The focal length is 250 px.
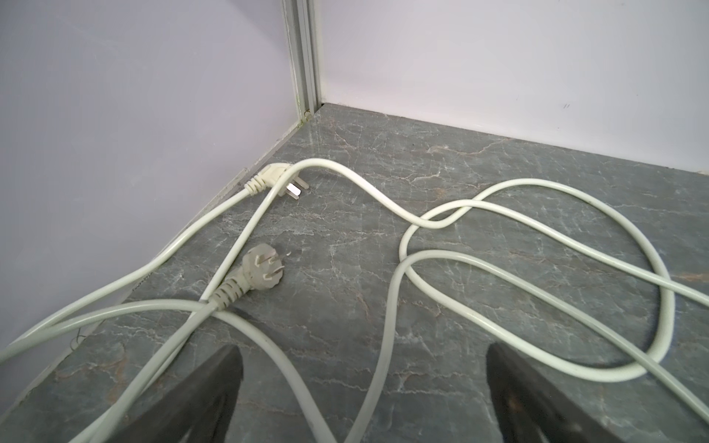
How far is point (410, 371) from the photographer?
0.553 ft

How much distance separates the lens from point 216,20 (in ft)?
0.907

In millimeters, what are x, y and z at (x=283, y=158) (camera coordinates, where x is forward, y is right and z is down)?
(329, -100, -73)

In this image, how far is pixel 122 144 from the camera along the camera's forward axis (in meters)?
0.221

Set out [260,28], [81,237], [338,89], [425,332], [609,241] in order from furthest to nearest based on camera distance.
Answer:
1. [338,89]
2. [260,28]
3. [609,241]
4. [81,237]
5. [425,332]

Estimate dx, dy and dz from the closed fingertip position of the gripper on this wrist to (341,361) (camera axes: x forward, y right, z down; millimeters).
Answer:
(78, -11, 42)

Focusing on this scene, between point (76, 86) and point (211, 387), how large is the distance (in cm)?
24.6

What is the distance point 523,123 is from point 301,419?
44.8 cm

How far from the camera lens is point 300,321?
190mm

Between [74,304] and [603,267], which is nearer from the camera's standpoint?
[74,304]

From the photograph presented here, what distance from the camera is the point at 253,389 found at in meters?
0.161

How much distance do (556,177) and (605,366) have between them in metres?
0.212

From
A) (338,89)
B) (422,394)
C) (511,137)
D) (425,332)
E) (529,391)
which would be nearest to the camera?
(529,391)

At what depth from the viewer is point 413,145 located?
35.3 centimetres

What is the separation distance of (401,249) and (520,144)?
0.264 metres

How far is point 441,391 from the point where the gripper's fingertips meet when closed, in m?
0.102

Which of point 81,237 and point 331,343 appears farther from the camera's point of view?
point 81,237

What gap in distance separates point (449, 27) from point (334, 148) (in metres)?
0.222

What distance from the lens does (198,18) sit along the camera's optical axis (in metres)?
0.258

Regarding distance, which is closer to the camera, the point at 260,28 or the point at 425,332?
the point at 425,332

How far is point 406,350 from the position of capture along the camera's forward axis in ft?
0.582

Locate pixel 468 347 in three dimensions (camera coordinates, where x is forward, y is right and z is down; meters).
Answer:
(0.179, 0.079, 0.087)

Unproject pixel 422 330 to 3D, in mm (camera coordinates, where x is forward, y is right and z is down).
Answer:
(187, 48, 79)

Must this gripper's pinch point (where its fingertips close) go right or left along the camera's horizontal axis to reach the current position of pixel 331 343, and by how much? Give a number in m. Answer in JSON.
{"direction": "left", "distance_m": 0.020}

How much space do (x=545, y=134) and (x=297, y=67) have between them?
403 mm

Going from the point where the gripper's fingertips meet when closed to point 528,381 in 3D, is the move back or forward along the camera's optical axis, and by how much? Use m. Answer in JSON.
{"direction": "back", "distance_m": 0.021}

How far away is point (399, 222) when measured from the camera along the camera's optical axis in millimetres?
257
